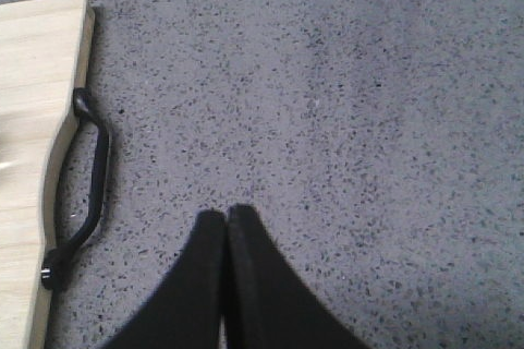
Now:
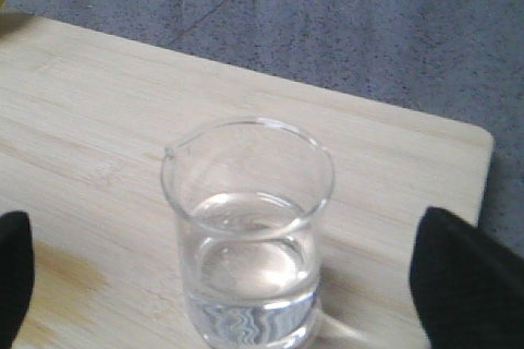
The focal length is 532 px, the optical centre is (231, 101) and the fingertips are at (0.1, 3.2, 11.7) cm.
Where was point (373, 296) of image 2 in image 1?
[16, 138]
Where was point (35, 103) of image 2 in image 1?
out of view
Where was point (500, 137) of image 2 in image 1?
out of view
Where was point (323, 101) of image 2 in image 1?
out of view
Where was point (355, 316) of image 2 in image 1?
[7, 155]
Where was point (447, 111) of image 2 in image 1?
out of view
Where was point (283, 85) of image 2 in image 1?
out of view
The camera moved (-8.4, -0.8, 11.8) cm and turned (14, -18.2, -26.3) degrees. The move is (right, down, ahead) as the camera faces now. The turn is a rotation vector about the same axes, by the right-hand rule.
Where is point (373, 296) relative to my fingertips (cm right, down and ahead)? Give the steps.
Same point in image 1: (16, 138)
Lens distortion: small
Corrected for the turn = (16, 138) rotated by (-14, 18.2, 26.3) degrees = (164, 203)
Shift in x = 164 - 373 = -209 px
Pixels from centre = 164 - 231 = -67 px
Depth = (focal length * move right - pixels from centre * move ahead) / shift = (532 * (-8.4) - (-67) * 11.8) / (-209) = (-4468.8 - (-790.6)) / (-209) = -3678.2 / (-209) = 17.6 cm
Right of the camera = (x - centre x) * depth / focal length = (373 - 231) * 17.6 / 532 = 4.7 cm
Down from the camera = (y - centre y) * depth / focal length = (296 - 101) * 17.6 / 532 = 6.5 cm
From the fingertips = (right, down, depth) - fingertips = (4.7, 6.5, 17.6) - (0.1, 3.2, 11.7) = (4.6, 3.3, 5.9) cm
Between the fingers? no
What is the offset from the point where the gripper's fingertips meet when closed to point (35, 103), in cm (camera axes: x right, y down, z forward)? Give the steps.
Same point in image 1: out of view, so can't triangulate
Estimated depth: about 28.4 cm
Right of the camera = (x - centre x) * depth / focal length = (35 - 231) * 28.4 / 532 = -10.5 cm
Down from the camera = (y - centre y) * depth / focal length = (103 - 101) * 28.4 / 532 = 0.1 cm
From the fingertips = (right, down, depth) - fingertips = (-10.5, 0.1, 28.4) - (0.1, 3.2, 11.7) = (-10.6, -3.1, 16.7) cm
Between the fingers? no
